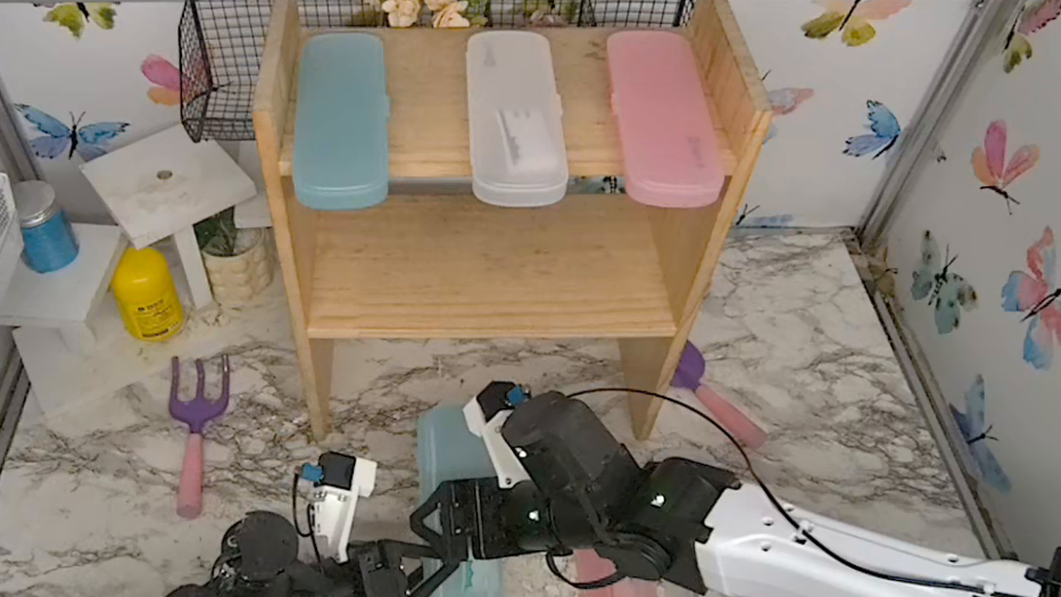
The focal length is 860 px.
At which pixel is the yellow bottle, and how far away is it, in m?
(150, 300), 1.037 m
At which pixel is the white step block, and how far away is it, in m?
(73, 358), 1.080 m
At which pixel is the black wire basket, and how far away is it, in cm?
(221, 27), 97.8 cm
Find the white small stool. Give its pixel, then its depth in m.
(163, 183), 0.970 m
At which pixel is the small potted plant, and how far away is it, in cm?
(237, 258), 108.8 cm
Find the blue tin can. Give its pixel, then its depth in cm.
(49, 239), 95.6 cm
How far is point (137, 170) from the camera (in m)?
0.98
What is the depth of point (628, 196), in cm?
66.4
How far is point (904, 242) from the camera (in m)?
1.21
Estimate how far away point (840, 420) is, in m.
1.04
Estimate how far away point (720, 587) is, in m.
0.56
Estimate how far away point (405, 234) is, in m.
0.94
